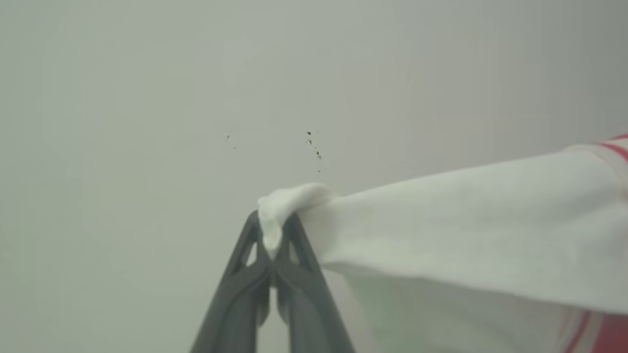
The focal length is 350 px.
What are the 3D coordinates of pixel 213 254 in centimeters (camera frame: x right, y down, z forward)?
(-10.9, 8.5, 37.1)

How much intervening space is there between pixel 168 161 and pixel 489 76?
1.175 ft

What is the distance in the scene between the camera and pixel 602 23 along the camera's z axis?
1.376 ft

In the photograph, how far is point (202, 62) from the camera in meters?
0.379

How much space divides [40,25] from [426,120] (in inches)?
17.25

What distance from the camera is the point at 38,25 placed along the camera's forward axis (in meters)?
0.366

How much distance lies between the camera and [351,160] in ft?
1.249

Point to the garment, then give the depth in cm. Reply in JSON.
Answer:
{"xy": [486, 229], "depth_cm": 12.3}

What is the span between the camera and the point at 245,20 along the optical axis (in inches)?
15.08

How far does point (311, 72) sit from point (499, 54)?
203 mm

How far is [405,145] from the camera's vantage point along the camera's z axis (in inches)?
15.21

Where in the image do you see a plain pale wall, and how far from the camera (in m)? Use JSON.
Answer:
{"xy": [43, 92], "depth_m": 0.366}

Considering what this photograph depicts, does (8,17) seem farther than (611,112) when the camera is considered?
No

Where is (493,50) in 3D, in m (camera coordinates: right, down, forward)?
(0.191, -0.135, 0.395)

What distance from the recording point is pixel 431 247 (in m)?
0.121

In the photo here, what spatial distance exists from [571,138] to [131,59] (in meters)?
0.488

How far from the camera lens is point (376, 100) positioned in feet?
1.262
